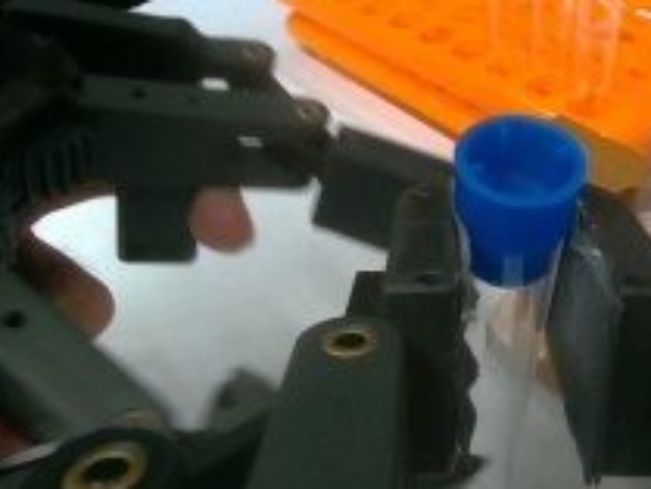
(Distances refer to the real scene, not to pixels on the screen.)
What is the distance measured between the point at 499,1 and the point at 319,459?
237 mm

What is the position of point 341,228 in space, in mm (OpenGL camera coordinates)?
(4, 4, -154)

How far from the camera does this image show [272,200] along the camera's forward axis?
1.071 ft

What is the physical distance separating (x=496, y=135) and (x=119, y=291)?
0.854 feet

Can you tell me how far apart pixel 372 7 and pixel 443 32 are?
0.050 meters

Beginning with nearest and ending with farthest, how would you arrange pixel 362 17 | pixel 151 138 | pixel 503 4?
pixel 151 138 < pixel 503 4 < pixel 362 17

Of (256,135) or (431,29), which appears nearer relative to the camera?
(256,135)

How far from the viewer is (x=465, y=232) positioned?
0.074 metres

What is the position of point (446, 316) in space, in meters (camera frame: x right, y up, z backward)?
(0.013, -0.007, -0.069)

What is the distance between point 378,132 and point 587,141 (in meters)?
0.174

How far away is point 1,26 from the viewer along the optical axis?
0.480ft

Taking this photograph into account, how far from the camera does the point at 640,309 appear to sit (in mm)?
65

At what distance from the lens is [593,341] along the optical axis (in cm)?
7.2

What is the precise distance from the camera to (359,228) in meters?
0.152

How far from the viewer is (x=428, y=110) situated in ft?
1.053

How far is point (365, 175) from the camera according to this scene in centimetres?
14.3

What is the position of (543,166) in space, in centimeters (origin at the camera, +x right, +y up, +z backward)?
(2.4, 0.9, -7.2)

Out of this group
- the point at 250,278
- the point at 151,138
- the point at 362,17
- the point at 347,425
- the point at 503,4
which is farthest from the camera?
the point at 362,17

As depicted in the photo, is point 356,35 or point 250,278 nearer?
point 250,278

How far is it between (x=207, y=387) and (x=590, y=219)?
207mm

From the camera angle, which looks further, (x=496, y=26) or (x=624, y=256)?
(x=496, y=26)

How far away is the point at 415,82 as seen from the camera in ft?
1.064

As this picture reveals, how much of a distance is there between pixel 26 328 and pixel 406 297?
60 millimetres
